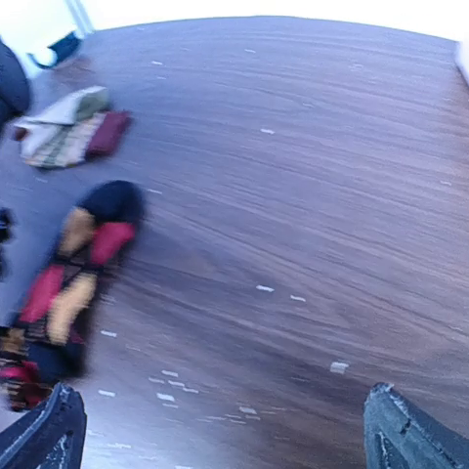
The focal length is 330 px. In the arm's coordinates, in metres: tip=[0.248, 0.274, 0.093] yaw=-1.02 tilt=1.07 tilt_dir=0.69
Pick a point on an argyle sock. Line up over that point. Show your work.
Argyle sock: at (62, 298)
Going straight down, the gripper lands at: (262, 424)
Error right in the picture ~ -0.141 m
Error up in the picture ~ 0.086 m
Picture right, in the arm's axes = (cos(yaw), sin(yaw)) = (cos(-1.02), sin(-1.02)) = (0.523, -0.852)
Picture up, in the arm's axes = (-sin(yaw), cos(yaw)) = (0.852, 0.523)
Move = error right * picture right + error up * picture up = -0.141 * (0.523, -0.852) + 0.086 * (0.852, 0.523) = (0.000, 0.165) m
Goal = tip + move = (0.248, 0.274) + (0.000, 0.165) = (0.248, 0.439) m
Distance to move = sqrt(0.000**2 + 0.165**2) = 0.165 m
Already lined up (within 0.02 m)? 0.165 >= 0.02, so no
